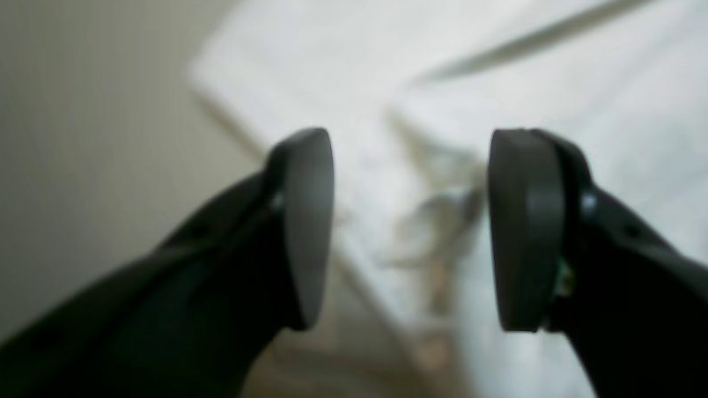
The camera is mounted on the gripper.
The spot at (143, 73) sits 8 inches from the camera.
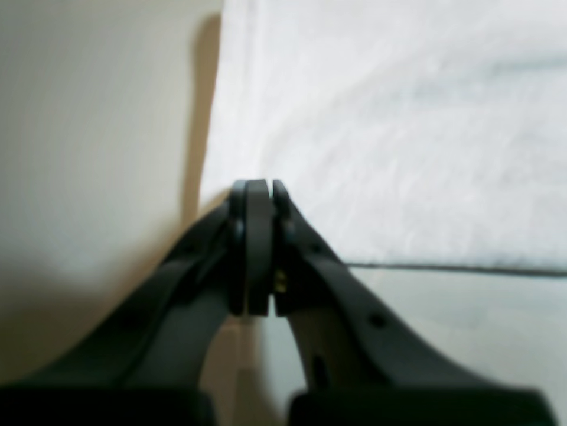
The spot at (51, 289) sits 6 inches from the camera.
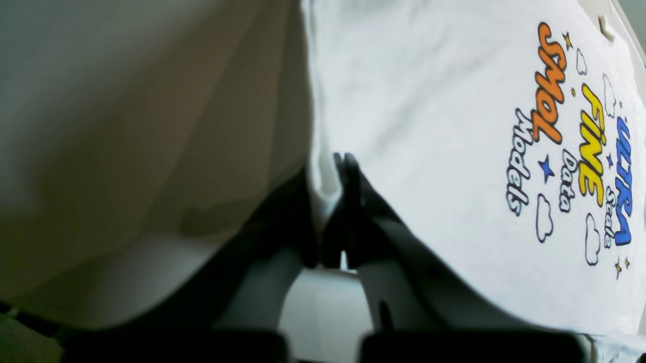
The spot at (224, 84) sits 6 inches from the camera.
